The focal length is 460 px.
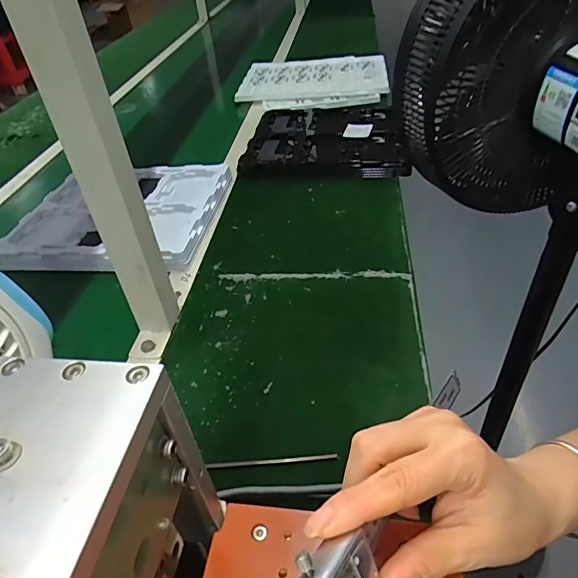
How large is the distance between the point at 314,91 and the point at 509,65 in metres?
0.668

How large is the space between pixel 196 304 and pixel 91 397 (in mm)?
408

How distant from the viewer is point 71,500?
0.510ft

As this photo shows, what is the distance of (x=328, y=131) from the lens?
3.056ft

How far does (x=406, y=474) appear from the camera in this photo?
201 mm

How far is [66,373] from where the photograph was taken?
19.9cm

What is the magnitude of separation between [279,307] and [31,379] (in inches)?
15.44

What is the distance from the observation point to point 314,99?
1090 millimetres

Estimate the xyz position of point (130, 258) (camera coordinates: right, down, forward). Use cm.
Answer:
(-16.8, -3.3, 48.4)

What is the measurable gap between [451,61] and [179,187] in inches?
18.94

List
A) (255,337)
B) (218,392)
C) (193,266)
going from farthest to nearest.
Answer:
(193,266), (255,337), (218,392)

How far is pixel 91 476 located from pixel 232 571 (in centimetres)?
13.4

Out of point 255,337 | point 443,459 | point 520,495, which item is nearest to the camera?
point 443,459

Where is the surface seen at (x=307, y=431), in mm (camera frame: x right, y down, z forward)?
(18, 137, 442)

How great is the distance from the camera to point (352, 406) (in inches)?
18.27

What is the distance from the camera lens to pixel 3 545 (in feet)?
0.478

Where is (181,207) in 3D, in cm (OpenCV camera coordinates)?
(-17.1, -13.0, 73.2)

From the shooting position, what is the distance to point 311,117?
1.007 meters

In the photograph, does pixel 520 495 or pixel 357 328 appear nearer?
pixel 520 495

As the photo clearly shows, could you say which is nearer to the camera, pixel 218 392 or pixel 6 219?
pixel 218 392

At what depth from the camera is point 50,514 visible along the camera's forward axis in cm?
15.2

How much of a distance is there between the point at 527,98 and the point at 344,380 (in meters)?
0.455

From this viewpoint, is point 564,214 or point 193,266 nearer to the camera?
point 564,214
